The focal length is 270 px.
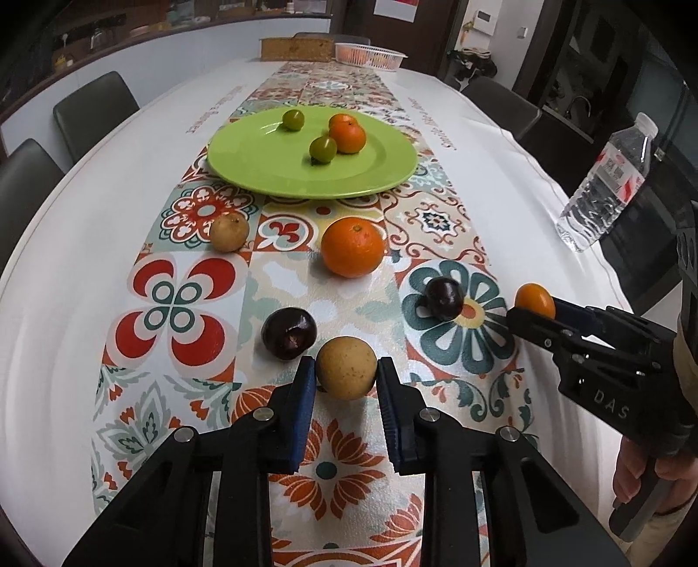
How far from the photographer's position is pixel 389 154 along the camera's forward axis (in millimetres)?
255

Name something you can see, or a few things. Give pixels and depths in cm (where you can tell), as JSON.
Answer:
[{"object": "white basket", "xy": [370, 55]}, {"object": "wicker box", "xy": [297, 49]}, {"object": "green plate", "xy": [262, 162], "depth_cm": 23.2}, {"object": "tan round fruit", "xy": [346, 367], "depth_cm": 10.5}]

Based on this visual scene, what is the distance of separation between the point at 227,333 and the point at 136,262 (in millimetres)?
105

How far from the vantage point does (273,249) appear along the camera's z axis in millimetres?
182

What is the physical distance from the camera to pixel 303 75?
500 millimetres

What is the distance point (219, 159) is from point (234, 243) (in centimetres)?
11.3

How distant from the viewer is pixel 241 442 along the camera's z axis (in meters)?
0.062

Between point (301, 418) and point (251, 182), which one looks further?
point (251, 182)

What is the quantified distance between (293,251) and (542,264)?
9.63 inches

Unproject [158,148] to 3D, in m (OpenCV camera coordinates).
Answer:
(-0.251, -0.197, 0.253)

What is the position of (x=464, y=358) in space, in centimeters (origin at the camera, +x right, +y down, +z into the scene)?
(7.6, 3.9, 15.6)

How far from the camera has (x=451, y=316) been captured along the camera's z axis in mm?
157

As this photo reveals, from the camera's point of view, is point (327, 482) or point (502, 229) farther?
point (502, 229)

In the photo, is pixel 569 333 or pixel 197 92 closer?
pixel 569 333

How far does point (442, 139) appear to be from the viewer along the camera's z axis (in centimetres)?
34.4

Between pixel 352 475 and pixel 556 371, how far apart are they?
0.174 metres

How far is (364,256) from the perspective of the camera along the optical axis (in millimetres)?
156

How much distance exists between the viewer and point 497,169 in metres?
0.328
